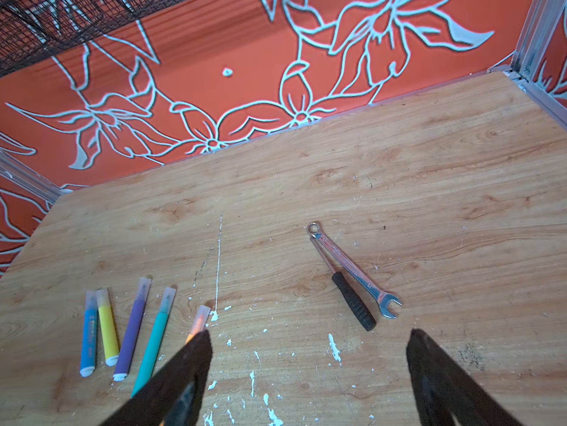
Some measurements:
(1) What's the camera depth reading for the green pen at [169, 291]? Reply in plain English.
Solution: Maybe 37.2 centimetres.
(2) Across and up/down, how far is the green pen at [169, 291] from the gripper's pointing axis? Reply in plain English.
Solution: In the end effector's frame, pointing the fingers straight at the green pen at [169, 291] calls for a shift of 21.5 centimetres to the left and 19.1 centimetres down.
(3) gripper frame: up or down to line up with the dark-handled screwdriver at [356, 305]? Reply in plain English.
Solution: For pointing at the dark-handled screwdriver at [356, 305], the required vertical shift in gripper coordinates is down.
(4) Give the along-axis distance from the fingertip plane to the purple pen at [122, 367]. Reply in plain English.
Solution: 13.6 centimetres in the pointing direction.
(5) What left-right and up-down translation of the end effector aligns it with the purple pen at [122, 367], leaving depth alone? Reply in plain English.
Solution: Translate 24.9 centimetres to the left and 23.8 centimetres down.
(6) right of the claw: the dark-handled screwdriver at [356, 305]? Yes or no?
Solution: yes
